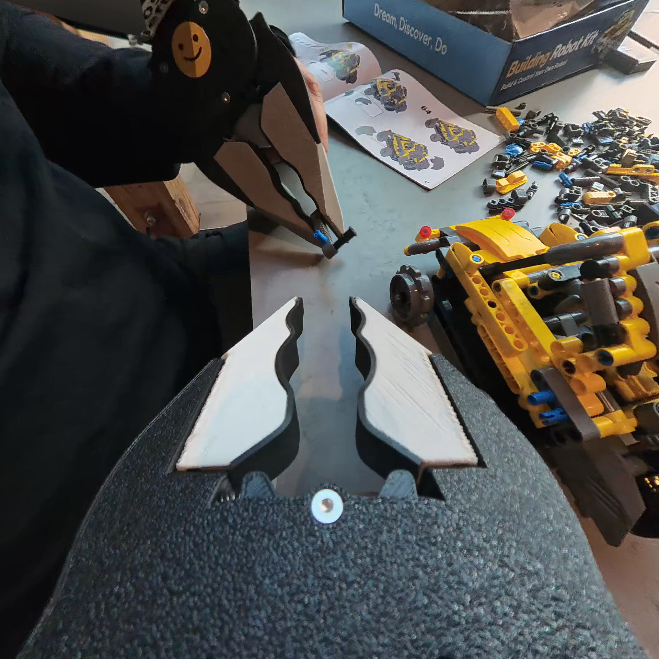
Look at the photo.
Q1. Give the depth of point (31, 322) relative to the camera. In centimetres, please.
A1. about 13.9 cm

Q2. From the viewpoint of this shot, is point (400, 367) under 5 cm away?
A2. no

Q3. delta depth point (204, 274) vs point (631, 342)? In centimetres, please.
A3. about 22.7 cm

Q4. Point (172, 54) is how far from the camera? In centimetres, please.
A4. about 16.9 cm

